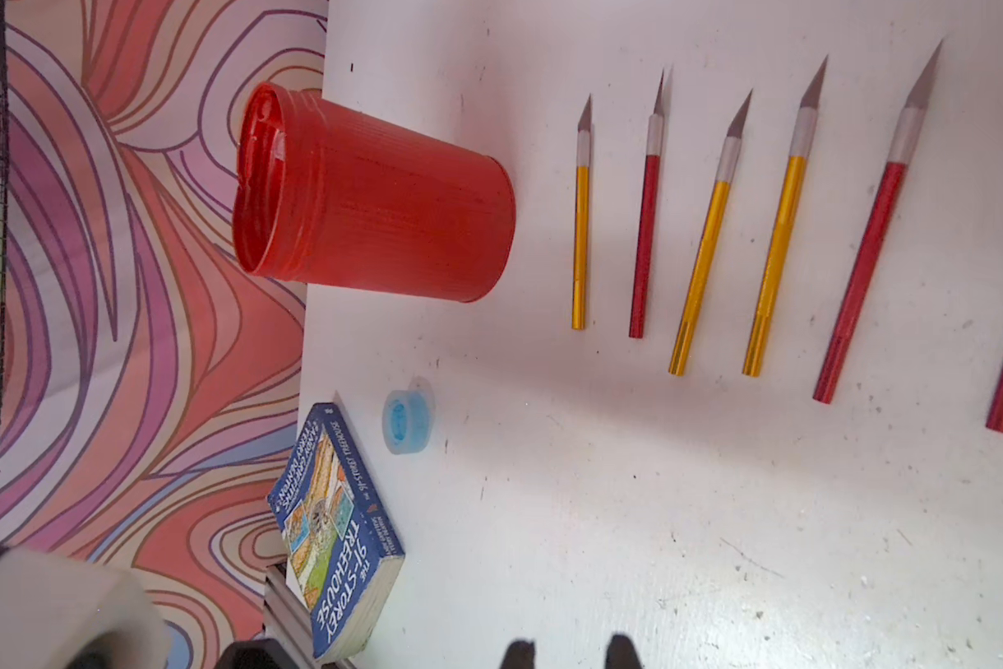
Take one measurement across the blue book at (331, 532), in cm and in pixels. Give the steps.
Physical size ≈ 21.0 cm
Endpoints: (297, 437), (369, 634)
Size in the image = √((369 − 297)² + (634 − 437)²) = 210 px
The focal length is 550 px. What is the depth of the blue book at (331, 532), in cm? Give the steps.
Depth = focal length × physical size / size in the image = 550 × 21.0 / 210 = 55.0 cm
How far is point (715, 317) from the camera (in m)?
0.282
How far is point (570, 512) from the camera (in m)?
0.348
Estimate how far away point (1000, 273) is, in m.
0.202
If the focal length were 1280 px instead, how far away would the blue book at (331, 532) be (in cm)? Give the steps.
Depth = focal length × physical size / size in the image = 1280 × 21.0 / 210 = 128.0 cm
